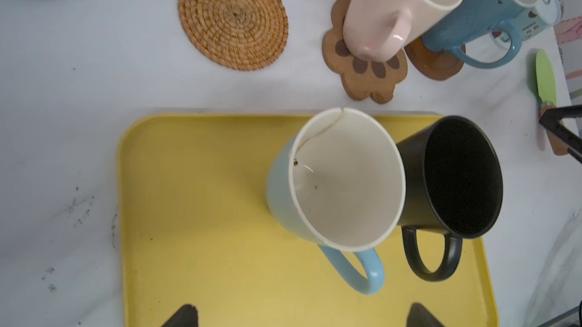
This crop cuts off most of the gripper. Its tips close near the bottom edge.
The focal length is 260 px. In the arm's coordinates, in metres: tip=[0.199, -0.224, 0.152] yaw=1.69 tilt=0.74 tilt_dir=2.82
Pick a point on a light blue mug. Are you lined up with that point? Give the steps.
Light blue mug: at (495, 5)
Where the gripper would land if lowered straight down: (240, 267)
Error right in the image ≈ 0.230 m
Error up in the image ≈ 0.238 m
Image right, in the arm's axes = (cos(yaw), sin(yaw)) = (cos(1.69), sin(1.69)) = (-0.119, 0.993)
Image up, in the arm's axes = (-sin(yaw), cos(yaw)) = (-0.993, -0.119)
Move = error right * image right + error up * image up = 0.230 * (-0.119, 0.993) + 0.238 * (-0.993, -0.119) = (-0.264, 0.200) m
New position = tip + move = (0.199, -0.224) + (-0.264, 0.200) = (-0.065, -0.024) m
Length of the move = sqrt((-0.264)^2 + 0.200^2) = 0.331 m
Lined up (within 0.02 m)? 0.331 >= 0.02, so no
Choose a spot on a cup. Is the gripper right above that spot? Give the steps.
Cup: at (343, 151)
Where the gripper would land if lowered straight down: (240, 267)
Error right in the image ≈ 0.066 m
Error up in the image ≈ 0.088 m
Image right, in the arm's axes = (cos(yaw), sin(yaw)) = (cos(1.69), sin(1.69)) = (-0.119, 0.993)
Image up, in the arm's axes = (-sin(yaw), cos(yaw)) = (-0.993, -0.119)
Move = error right * image right + error up * image up = 0.066 * (-0.119, 0.993) + 0.088 * (-0.993, -0.119) = (-0.095, 0.055) m
New position = tip + move = (0.199, -0.224) + (-0.095, 0.055) = (0.104, -0.169) m
Length of the move = sqrt((-0.095)^2 + 0.055^2) = 0.110 m
Lined up (within 0.02 m)? 0.110 >= 0.02, so no
